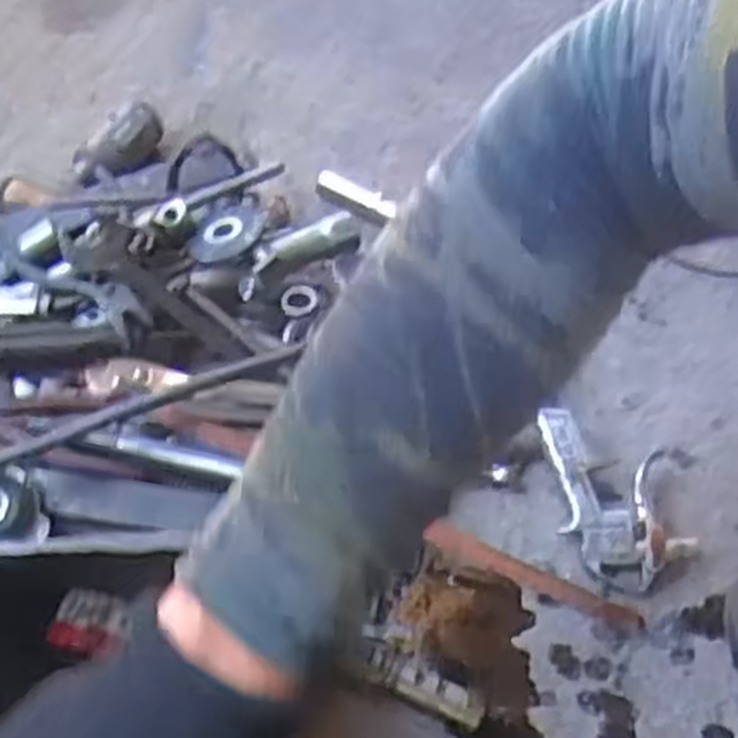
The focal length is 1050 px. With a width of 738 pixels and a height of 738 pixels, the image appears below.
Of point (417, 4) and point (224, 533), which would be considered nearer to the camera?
point (224, 533)

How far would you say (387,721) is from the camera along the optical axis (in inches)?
22.32

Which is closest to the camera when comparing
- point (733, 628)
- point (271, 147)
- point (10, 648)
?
point (10, 648)

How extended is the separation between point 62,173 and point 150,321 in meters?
0.206

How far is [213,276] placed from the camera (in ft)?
2.187

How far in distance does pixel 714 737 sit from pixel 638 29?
0.419m

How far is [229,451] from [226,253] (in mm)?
136

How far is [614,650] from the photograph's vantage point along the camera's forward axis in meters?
0.596

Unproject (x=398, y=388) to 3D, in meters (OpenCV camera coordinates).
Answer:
(0.010, 0.007, 0.343)

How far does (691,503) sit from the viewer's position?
66.5cm

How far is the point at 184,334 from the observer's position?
0.653m

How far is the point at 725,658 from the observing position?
1.961ft

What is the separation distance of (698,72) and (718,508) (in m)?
0.432

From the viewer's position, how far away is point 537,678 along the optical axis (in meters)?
0.586

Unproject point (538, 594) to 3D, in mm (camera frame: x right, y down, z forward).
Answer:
(99, 131, 607)

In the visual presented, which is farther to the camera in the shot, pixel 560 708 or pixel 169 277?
pixel 169 277

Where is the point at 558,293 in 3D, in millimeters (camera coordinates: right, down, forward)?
(60, -24, 335)

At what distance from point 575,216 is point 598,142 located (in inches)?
0.92

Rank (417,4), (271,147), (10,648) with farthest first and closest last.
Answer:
1. (417,4)
2. (271,147)
3. (10,648)

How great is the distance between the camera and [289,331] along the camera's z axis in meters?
0.676

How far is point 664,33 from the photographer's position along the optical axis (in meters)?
0.300

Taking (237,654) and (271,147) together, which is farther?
(271,147)

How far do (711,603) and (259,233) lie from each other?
35.4cm
